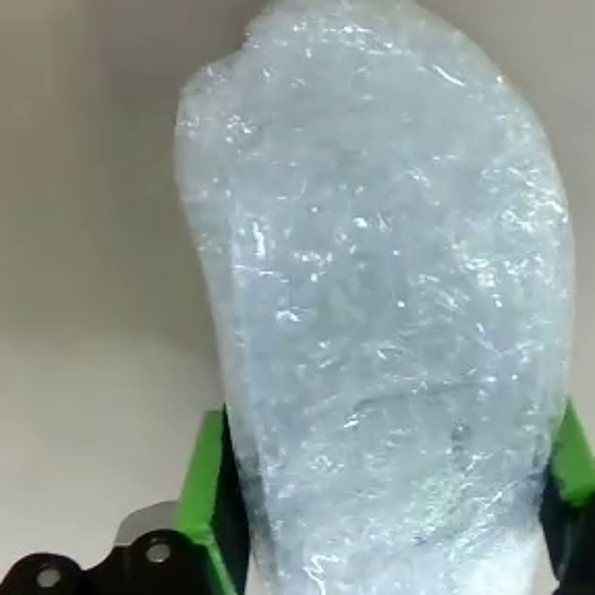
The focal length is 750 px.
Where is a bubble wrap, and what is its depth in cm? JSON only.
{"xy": [374, 197], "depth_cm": 10.8}
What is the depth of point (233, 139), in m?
0.107
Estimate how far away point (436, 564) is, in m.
0.121
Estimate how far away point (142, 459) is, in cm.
20.1
